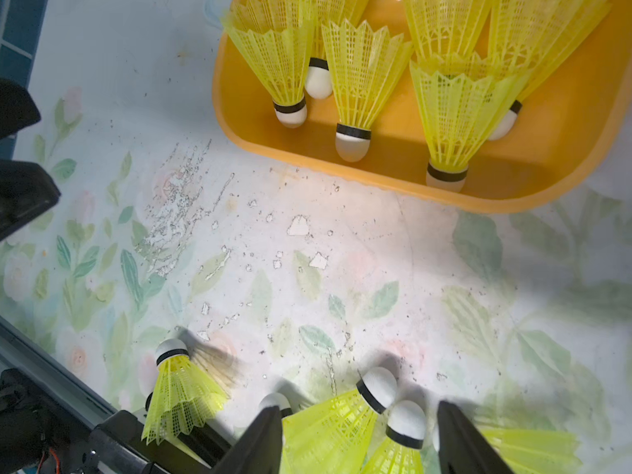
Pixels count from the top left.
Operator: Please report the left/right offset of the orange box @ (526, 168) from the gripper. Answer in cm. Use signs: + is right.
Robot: 11.9
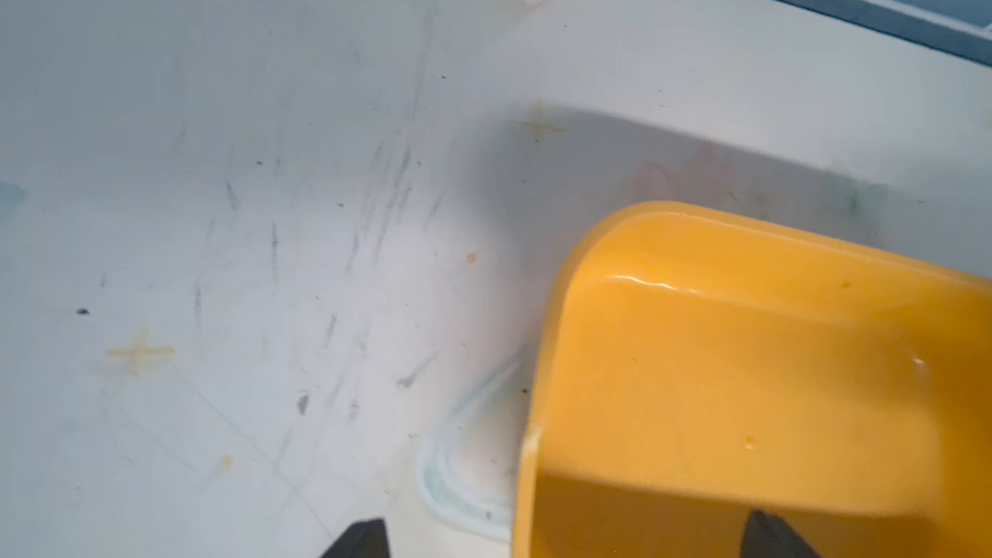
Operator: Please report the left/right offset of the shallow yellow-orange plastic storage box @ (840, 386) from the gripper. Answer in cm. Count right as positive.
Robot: 15.2
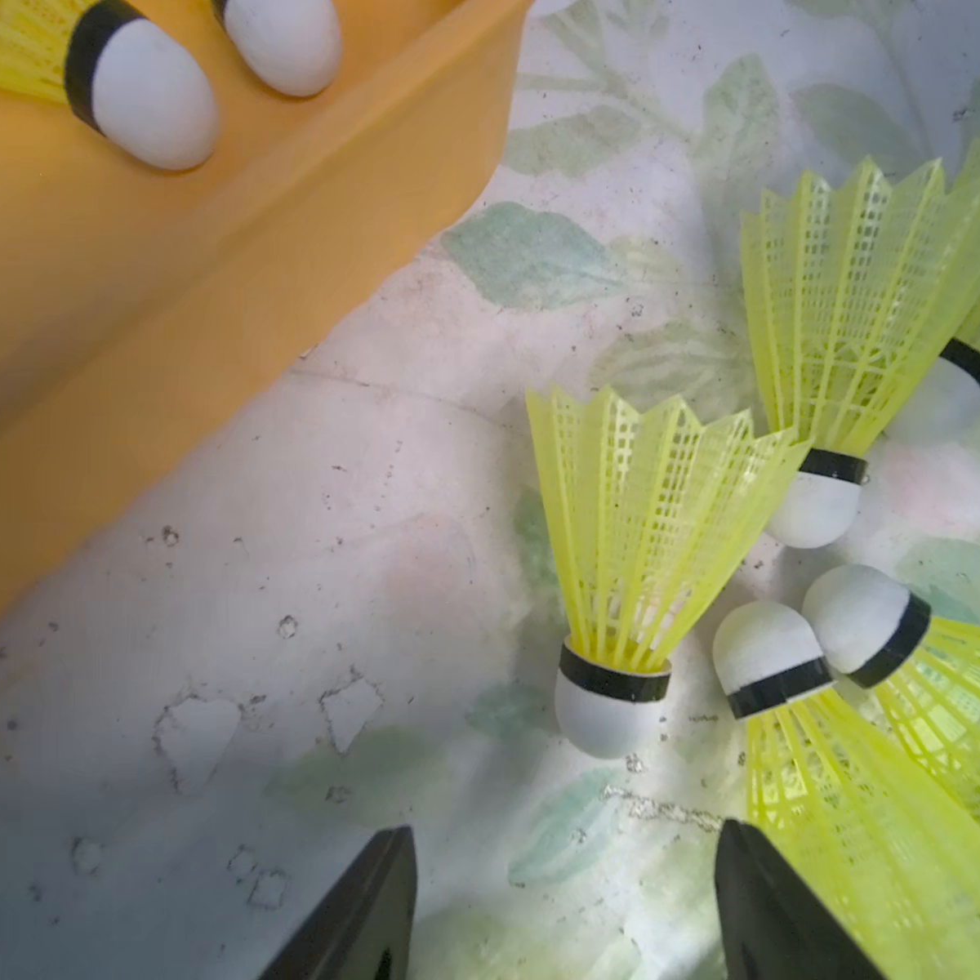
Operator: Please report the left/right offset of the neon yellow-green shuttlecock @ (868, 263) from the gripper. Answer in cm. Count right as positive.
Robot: 7.5
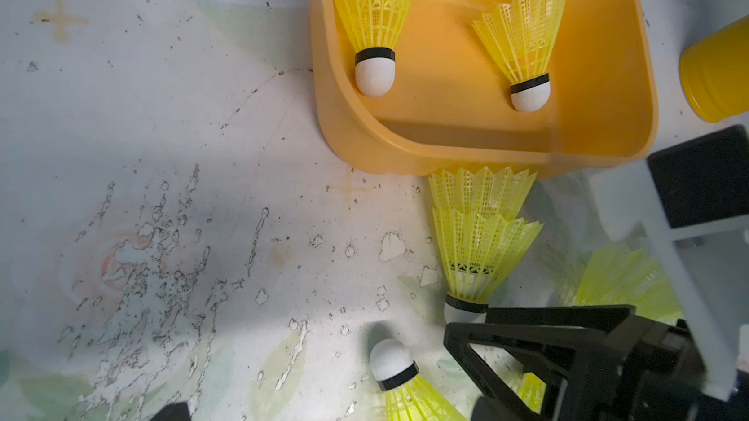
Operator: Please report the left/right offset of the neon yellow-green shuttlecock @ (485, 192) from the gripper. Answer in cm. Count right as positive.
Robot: 9.5
